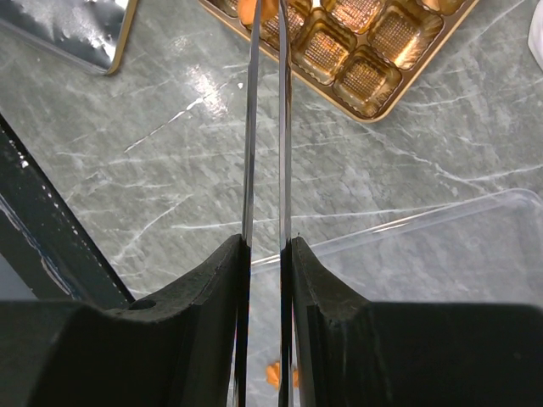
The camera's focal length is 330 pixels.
Operator: Is it point column 215, row 158 or point column 349, row 63 that's farther from the camera?
Robot: point column 215, row 158
Operator: i need the depth for point column 260, row 289
Answer in centimetres. Round it.
Robot: 39
Operator: Quick one: how much further out is point column 420, row 197 than point column 327, row 280 (centimetres)? Round it.
Robot: 23
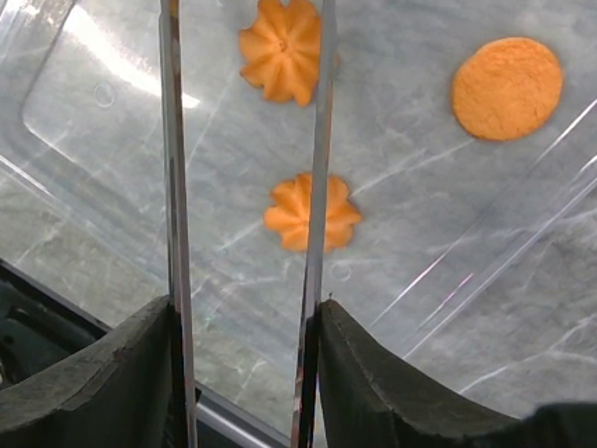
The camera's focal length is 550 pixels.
Operator: Is it point column 100, row 381 or point column 377, row 203 that's farther from the camera?
Robot: point column 377, row 203
Operator: i need the depth for point column 349, row 423
Answer in centimetres. Round it.
Robot: 9
